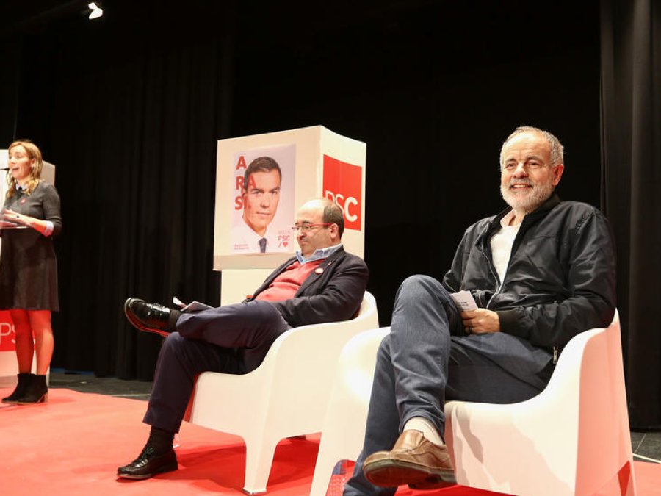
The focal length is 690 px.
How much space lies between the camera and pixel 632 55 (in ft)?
12.5

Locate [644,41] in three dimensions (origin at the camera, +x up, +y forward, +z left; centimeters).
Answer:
(111, 375, -169)

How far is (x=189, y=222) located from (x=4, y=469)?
338 centimetres

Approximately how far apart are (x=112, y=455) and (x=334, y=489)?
112 centimetres

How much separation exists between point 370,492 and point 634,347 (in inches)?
97.3

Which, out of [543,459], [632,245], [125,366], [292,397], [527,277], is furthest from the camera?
[125,366]

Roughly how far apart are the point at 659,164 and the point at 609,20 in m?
0.88

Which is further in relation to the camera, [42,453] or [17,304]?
[17,304]

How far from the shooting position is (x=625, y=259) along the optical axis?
12.6 feet

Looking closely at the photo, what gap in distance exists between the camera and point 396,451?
1.42 m

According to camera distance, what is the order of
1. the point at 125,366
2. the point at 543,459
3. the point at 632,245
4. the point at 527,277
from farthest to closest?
the point at 125,366
the point at 632,245
the point at 527,277
the point at 543,459

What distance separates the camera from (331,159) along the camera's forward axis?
12.4 feet

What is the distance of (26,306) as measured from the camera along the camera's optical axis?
3732mm

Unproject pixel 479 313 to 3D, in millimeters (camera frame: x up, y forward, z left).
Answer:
(-175, 1845, -399)

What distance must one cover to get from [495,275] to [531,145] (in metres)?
0.41

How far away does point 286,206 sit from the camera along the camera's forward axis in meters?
3.76

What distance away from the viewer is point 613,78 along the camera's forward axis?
12.7 feet

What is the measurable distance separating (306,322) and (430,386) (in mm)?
982

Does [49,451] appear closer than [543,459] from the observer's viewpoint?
No

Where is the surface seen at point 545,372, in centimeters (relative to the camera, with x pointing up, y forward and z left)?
(-32, 177, -55)

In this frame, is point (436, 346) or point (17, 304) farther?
point (17, 304)

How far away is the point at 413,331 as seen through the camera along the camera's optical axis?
66.2 inches

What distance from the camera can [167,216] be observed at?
5.79 m
